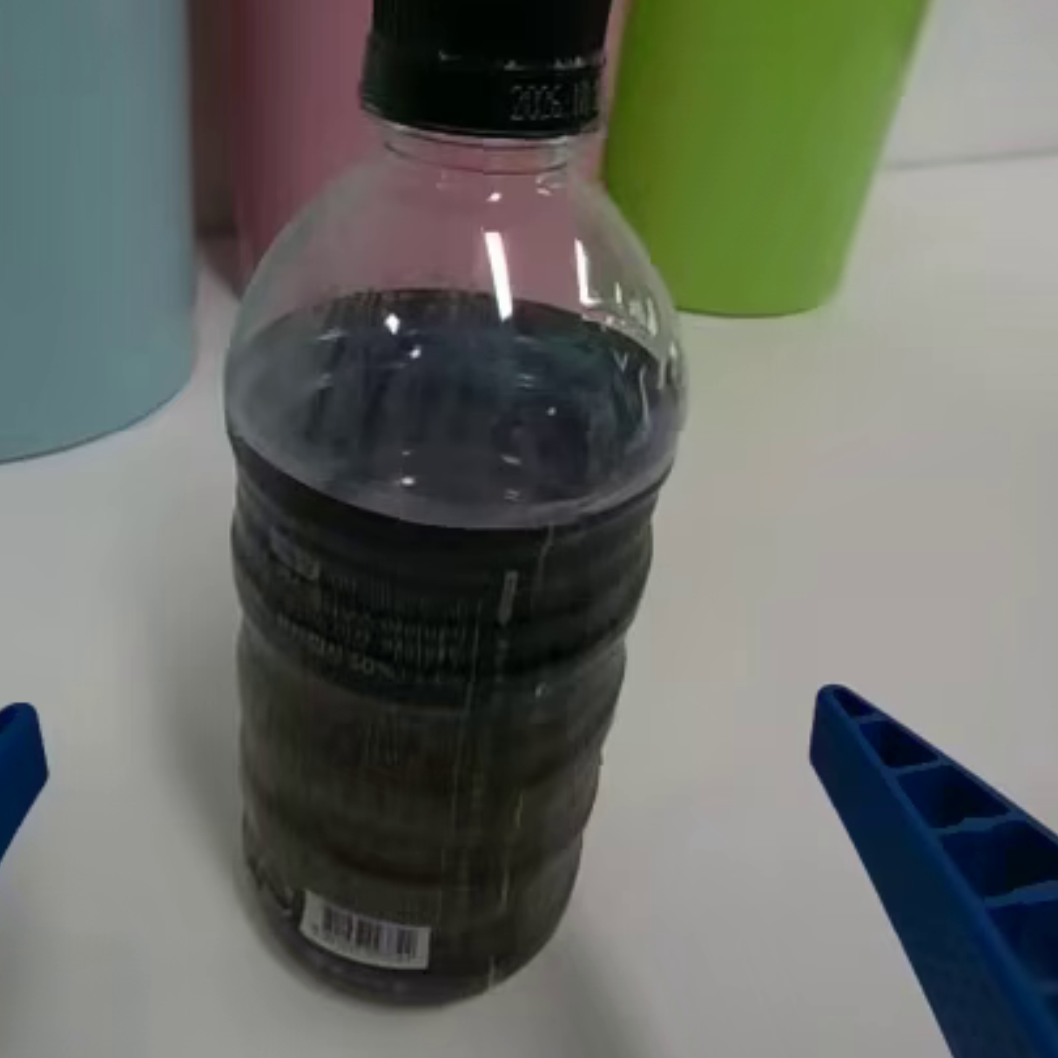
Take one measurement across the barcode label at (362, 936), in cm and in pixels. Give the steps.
True span ≈ 2.4 cm
Edges: (302, 918), (429, 956)
Span in pixels = sqrt((429 - 302)^2 + (956 - 918)^2) = 133 px
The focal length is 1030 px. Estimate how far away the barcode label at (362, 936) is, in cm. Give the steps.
Distance = focal length * true span / span in pixels = 1030 * 2.4 / 133 = 18.6 cm
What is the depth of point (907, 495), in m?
0.357
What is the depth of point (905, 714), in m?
0.268
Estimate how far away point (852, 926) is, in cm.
21.3
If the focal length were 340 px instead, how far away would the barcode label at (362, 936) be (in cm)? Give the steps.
Distance = focal length * true span / span in pixels = 340 * 2.4 / 133 = 6.1 cm
